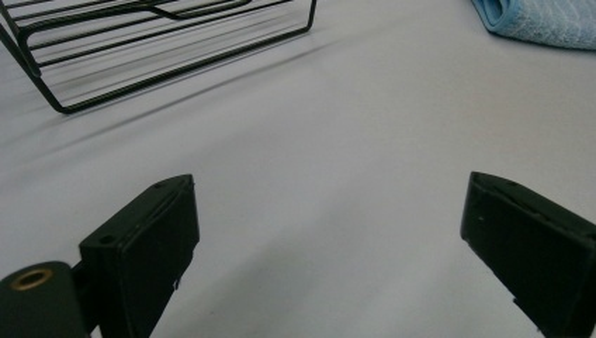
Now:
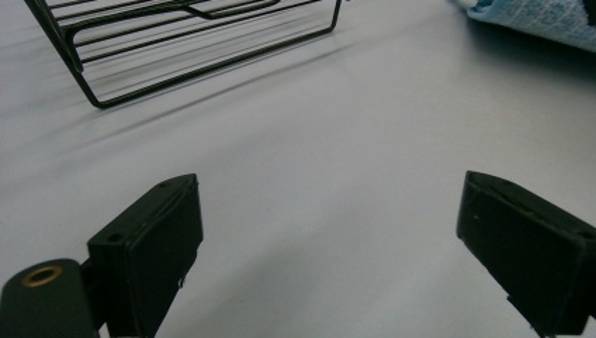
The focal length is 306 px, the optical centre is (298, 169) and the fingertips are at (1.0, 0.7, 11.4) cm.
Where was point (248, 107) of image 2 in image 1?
[223, 110]
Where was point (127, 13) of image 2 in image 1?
[91, 13]
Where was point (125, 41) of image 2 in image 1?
[91, 43]
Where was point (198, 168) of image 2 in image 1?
[183, 169]
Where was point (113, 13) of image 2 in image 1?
[75, 13]
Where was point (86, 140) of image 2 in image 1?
[49, 147]
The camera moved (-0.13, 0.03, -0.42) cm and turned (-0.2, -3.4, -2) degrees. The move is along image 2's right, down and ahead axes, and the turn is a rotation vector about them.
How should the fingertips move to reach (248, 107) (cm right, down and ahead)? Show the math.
Match in image 1: (223, 110)
Lens distortion: small
Corrected for the turn = (223, 110) rotated by (0.2, 3.4, 2) degrees = (244, 107)
Disparity in x = 244 - 248 = -4 px, too small to triangulate
Depth ≈ 20.5 cm
Right of the camera = (x - centre x) * depth / focal length = (248 - 298) * 20.5 / 306 = -3.3 cm
Down from the camera = (y - centre y) * depth / focal length = (107 - 169) * 20.5 / 306 = -4.2 cm
From the fingertips = (right, down, depth) - fingertips = (-3.3, -4.2, 20.5) - (1.0, 0.7, 11.4) = (-4.3, -4.9, 9.1) cm
Between the fingers? no
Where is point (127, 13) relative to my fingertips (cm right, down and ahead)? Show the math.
Match in image 1: (91, 13)
Lens distortion: small
Corrected for the turn = (91, 13) rotated by (0.2, 3.4, 2) degrees = (121, 11)
Disparity in x = 121 - 127 = -6 px, too small to triangulate
Depth ≈ 25.0 cm
Right of the camera ≈ -14.2 cm
Down from the camera ≈ -12.9 cm
From the fingertips = (right, down, depth) - fingertips = (-14.2, -12.9, 25.0) - (1.0, 0.7, 11.4) = (-15.2, -13.6, 13.6) cm
Between the fingers? no
